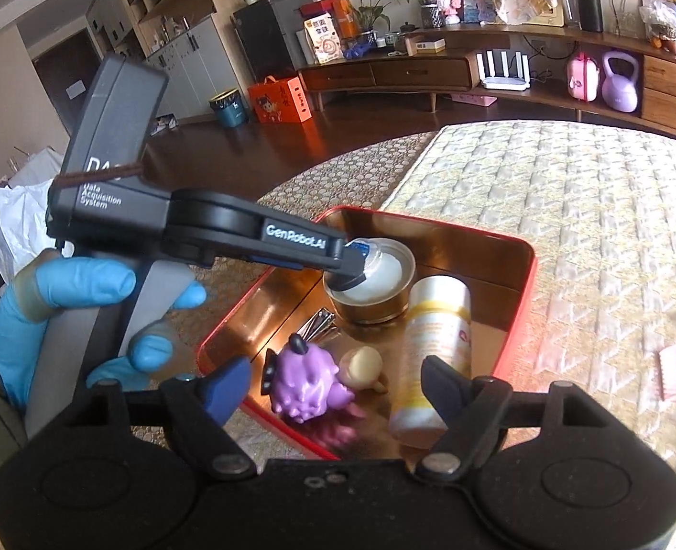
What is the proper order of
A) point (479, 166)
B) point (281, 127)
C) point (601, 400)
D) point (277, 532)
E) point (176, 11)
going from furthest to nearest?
point (176, 11), point (281, 127), point (479, 166), point (601, 400), point (277, 532)

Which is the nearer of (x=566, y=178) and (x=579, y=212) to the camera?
(x=579, y=212)

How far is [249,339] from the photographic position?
10.98 inches

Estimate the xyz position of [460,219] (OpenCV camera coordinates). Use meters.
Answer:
(0.127, -0.058, 0.354)

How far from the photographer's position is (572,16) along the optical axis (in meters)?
1.064

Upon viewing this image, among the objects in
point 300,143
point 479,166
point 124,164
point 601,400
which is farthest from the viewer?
point 300,143

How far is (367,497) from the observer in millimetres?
49

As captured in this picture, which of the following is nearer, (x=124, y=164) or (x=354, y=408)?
(x=124, y=164)

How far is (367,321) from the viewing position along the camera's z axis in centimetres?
27.9

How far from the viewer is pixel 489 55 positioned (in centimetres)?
141.7

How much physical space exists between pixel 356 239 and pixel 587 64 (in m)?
1.541

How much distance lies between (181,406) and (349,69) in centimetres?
216.1

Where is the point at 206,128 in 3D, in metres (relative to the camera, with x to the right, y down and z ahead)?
(-1.243, -1.389, 3.012)

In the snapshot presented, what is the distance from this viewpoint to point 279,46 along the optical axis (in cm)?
200.5

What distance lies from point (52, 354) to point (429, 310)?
8.53 inches

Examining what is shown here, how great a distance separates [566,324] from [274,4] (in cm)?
241.8

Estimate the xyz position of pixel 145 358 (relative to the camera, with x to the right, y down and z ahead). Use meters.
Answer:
(-0.093, 0.040, 0.152)

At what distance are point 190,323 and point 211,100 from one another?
9.123 feet

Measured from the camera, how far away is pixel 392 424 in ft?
0.605

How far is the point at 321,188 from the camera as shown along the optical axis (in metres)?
0.489

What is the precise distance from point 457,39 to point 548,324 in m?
1.783

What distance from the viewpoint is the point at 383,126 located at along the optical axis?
177.3cm

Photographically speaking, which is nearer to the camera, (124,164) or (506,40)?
(124,164)
